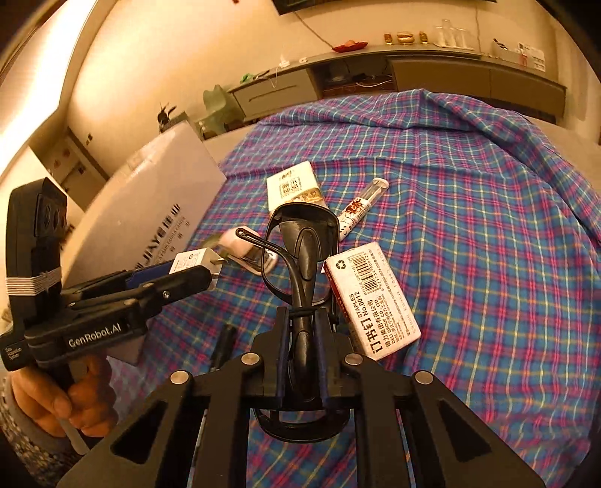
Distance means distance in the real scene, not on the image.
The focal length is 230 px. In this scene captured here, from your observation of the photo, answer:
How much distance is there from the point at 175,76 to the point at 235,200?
2.316 metres

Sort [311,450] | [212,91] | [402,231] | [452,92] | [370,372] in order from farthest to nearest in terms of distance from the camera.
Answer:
[212,91] → [452,92] → [402,231] → [311,450] → [370,372]

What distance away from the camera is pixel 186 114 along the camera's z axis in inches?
74.12

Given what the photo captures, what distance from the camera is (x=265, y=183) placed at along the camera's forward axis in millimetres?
298

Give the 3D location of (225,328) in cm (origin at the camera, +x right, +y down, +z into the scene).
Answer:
(-6.1, 6.1, 17.9)

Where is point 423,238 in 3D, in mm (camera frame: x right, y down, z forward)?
(99, -13, 166)

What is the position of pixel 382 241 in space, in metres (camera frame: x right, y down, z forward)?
(0.068, -0.011, 0.182)

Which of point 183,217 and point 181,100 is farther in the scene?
point 181,100

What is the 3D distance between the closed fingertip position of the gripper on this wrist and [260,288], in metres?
0.080

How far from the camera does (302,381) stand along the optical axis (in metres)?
0.094

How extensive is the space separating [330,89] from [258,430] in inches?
62.38

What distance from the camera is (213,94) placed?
1572 mm

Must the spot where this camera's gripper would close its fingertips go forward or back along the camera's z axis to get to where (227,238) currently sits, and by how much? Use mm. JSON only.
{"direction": "forward", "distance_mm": 63}

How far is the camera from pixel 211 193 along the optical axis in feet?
1.040

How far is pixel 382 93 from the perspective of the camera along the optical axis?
102.7cm

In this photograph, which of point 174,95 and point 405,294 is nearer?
point 405,294

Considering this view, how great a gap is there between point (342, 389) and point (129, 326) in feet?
0.437

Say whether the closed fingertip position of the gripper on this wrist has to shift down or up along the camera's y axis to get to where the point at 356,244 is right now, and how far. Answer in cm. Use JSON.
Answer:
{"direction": "up", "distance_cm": 4.5}

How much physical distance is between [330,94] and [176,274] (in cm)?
151.2

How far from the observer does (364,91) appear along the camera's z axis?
109.3cm

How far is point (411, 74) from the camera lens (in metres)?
0.848

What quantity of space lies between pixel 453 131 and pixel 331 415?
13.34 inches

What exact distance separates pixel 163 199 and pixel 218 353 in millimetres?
194

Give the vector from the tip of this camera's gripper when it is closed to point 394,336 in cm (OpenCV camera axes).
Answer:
(4.6, 0.4, -2.6)

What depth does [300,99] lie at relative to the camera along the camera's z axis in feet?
4.166

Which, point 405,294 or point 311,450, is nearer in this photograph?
point 311,450

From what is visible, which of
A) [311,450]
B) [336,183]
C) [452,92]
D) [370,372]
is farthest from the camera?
[452,92]
